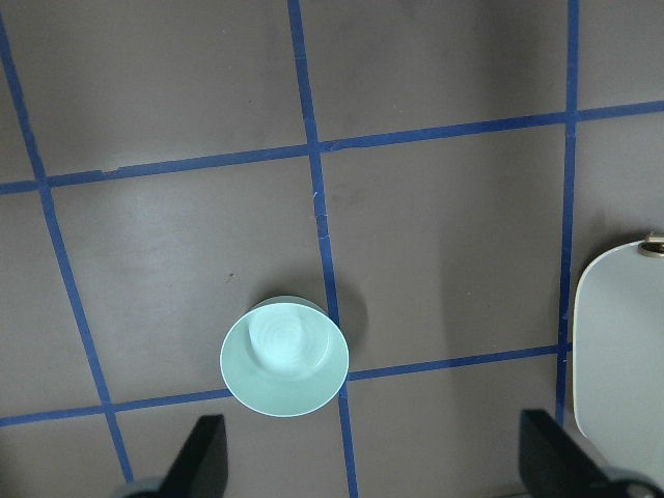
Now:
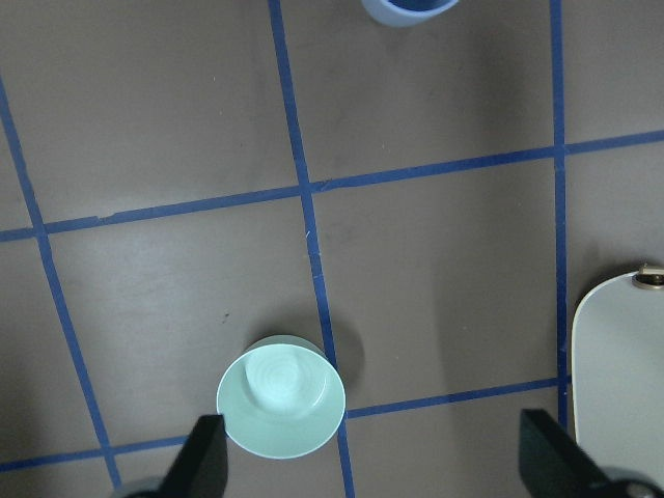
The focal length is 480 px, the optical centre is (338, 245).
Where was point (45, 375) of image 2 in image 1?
[46, 330]
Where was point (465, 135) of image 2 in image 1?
[477, 97]
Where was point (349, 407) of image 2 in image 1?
[351, 369]
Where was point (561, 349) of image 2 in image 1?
[563, 316]
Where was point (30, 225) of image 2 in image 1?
[32, 178]
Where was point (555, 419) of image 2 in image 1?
[553, 386]
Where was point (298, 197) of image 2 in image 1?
[306, 157]
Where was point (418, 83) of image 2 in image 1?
[432, 42]
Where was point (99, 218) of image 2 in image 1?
[103, 172]
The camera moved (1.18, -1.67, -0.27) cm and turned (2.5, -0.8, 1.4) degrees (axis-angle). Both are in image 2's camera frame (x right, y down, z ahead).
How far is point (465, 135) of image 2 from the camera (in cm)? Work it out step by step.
Match in image 1: (477, 97)
Lens distortion: small
Without the rotation = (477, 97) rotated by (-2.5, 0.8, -1.4) degrees = (479, 116)
Disparity in y = 116 - 135 = -19 px
Pixels from centre = 116 - 245 = -129 px
Depth = (focal length × move down - pixels from centre × move ahead) / disparity = (480 × (-1.67) - (-129) × (-0.27)) / (-19) = (-801.6 - 34.83) / (-19) = -836.43 / (-19) = 44.0 cm
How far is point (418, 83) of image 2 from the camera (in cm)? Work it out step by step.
Match in image 1: (432, 42)
Lens distortion: small
Without the rotation = (432, 42) rotated by (-2.5, 0.8, -1.4) degrees = (433, 63)
Disparity in y = 63 - 83 = -20 px
Pixels from centre = 63 - 245 = -182 px
Depth = (focal length × move down - pixels from centre × move ahead) / disparity = (480 × (-1.67) - (-182) × (-0.27)) / (-20) = (-801.6 - 49.14) / (-20) = -850.74 / (-20) = 42.5 cm
